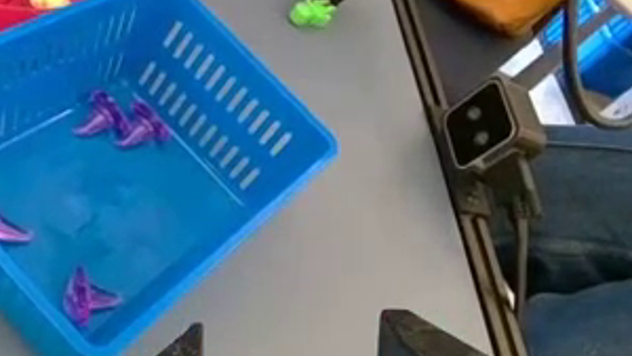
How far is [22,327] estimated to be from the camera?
22.9 centimetres

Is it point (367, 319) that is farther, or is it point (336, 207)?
point (336, 207)

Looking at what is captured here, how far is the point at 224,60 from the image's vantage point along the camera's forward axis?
0.309 metres

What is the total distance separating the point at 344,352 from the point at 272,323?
39mm

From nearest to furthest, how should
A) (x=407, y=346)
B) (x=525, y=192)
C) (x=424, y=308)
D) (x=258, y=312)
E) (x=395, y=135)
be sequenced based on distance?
(x=407, y=346), (x=258, y=312), (x=424, y=308), (x=525, y=192), (x=395, y=135)

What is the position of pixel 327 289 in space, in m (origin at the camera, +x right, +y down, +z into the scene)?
(0.005, 0.056, 0.340)

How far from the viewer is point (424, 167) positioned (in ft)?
1.435

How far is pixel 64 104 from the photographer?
29.9 centimetres

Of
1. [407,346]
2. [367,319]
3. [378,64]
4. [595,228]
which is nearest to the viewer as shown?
[407,346]

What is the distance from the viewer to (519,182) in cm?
40.5

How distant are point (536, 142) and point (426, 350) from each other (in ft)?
1.109

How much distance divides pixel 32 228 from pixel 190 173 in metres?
0.085

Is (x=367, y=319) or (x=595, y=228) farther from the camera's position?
(x=595, y=228)

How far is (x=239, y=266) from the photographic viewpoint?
0.317m

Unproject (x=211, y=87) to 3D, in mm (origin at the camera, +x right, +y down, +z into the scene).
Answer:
(-49, -42, 316)

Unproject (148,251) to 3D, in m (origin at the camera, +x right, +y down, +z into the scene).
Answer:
(-0.073, 0.032, 0.289)

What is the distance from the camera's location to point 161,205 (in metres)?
0.306

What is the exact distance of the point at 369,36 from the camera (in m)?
0.485

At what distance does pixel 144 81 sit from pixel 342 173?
12.6cm

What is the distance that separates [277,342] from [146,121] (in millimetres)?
120

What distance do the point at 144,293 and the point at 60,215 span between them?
49mm

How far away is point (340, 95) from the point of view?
0.431m
